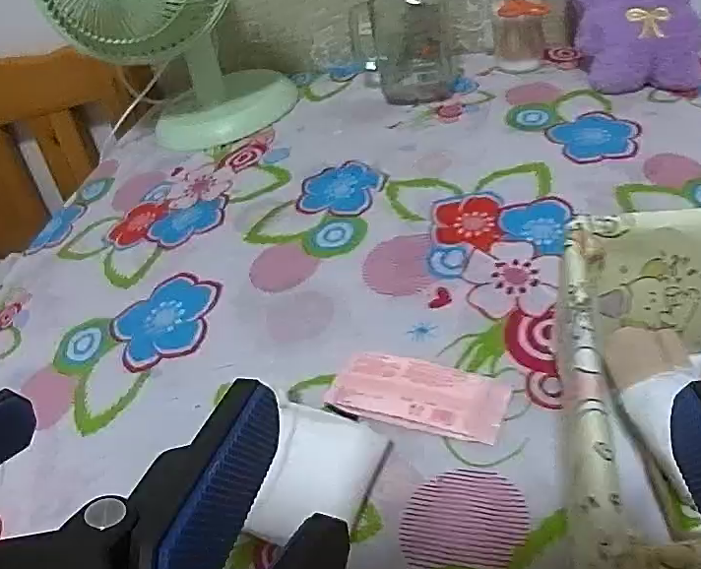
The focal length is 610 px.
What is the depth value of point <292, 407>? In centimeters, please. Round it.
30

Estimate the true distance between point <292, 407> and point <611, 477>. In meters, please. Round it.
0.18

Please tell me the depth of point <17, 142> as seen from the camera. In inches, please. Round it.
35

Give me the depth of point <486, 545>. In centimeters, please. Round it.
25

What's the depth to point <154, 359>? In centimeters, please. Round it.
39

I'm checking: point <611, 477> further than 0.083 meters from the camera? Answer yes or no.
Yes

